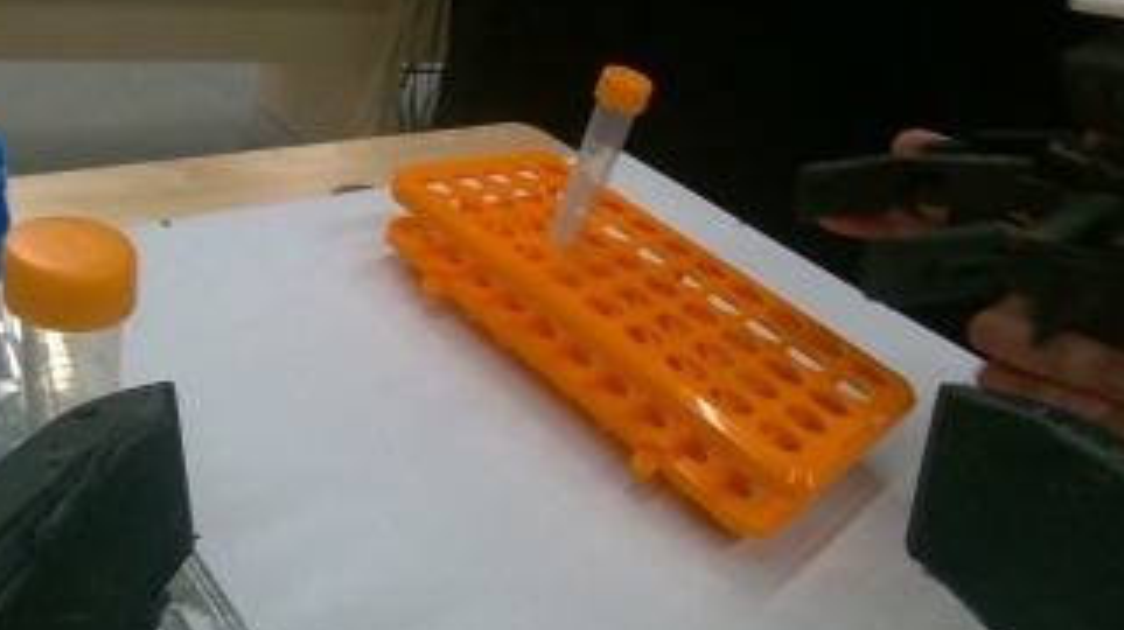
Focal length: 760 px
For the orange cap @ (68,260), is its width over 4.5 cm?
no
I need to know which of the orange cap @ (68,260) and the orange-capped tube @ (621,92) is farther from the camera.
It would be the orange-capped tube.
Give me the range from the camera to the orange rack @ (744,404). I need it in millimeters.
Roughly 297 mm from the viewpoint.
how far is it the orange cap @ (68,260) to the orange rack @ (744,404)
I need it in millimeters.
My estimate is 247 mm.
